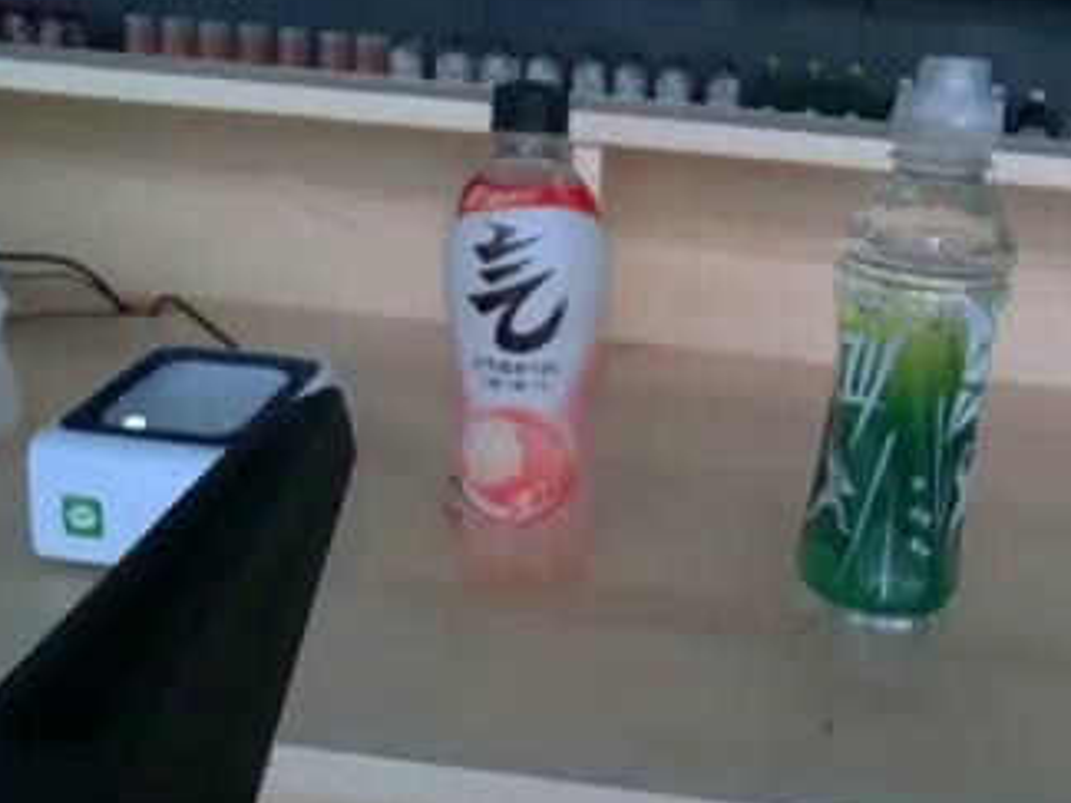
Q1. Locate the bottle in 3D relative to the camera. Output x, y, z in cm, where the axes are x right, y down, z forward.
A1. (8.8, -8.0, 39.9)

